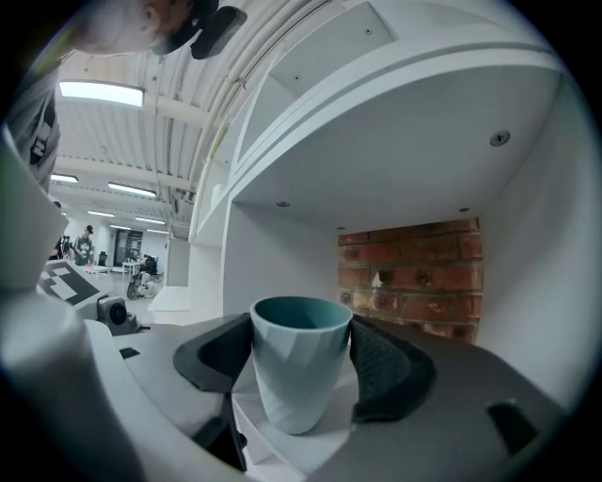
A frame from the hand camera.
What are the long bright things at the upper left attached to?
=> The ceiling
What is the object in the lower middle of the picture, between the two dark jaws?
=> A pale blue-green cup
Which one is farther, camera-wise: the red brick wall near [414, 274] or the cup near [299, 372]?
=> the red brick wall
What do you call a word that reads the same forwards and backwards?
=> A word that reads the same in both directions is called a palindrome.
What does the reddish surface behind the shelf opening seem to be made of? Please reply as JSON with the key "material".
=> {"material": "brick"}
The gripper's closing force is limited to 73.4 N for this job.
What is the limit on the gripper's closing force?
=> The gripper's closing force is limited to 73.4 N.
